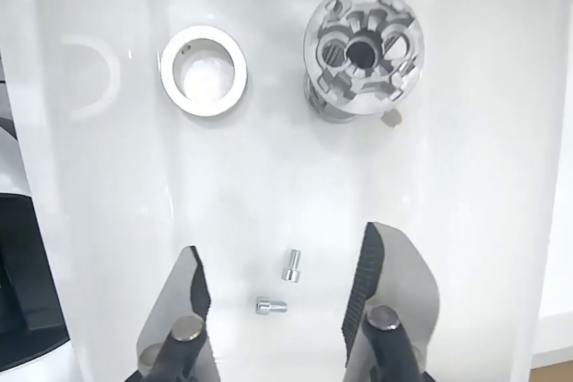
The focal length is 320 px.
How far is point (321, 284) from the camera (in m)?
0.226
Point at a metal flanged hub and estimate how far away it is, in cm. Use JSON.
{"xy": [364, 42], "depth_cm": 14.9}
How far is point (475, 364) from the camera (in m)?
0.247
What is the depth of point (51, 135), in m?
0.196
